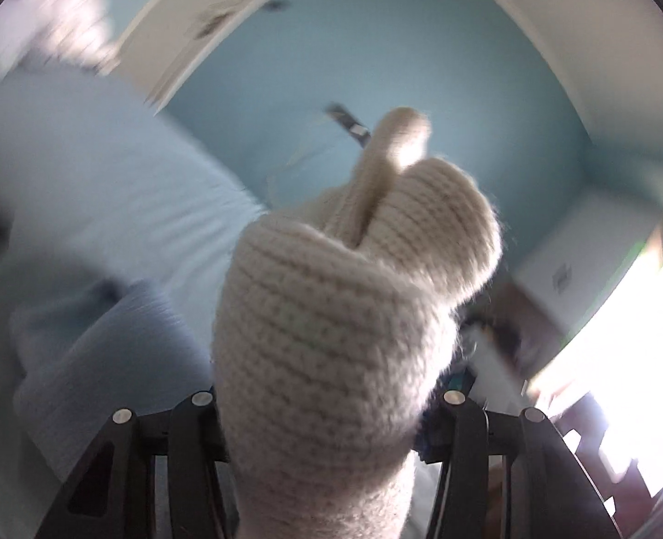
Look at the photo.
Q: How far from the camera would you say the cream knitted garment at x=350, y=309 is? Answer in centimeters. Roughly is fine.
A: 6
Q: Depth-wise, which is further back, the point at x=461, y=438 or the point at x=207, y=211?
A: point at x=207, y=211
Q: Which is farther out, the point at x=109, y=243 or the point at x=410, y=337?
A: point at x=109, y=243
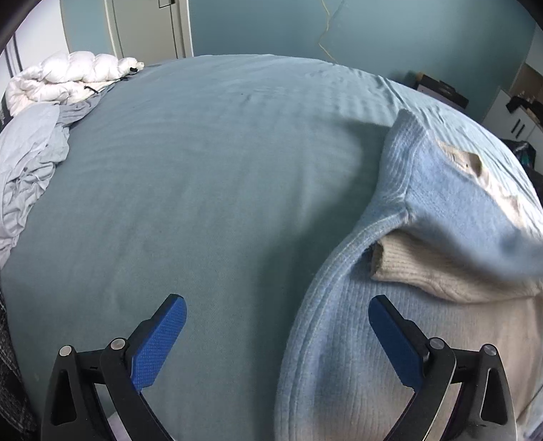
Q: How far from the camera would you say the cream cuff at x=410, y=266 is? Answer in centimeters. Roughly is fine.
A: 20
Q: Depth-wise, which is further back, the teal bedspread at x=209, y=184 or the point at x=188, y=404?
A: teal bedspread at x=209, y=184
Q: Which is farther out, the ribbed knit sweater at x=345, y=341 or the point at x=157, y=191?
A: point at x=157, y=191
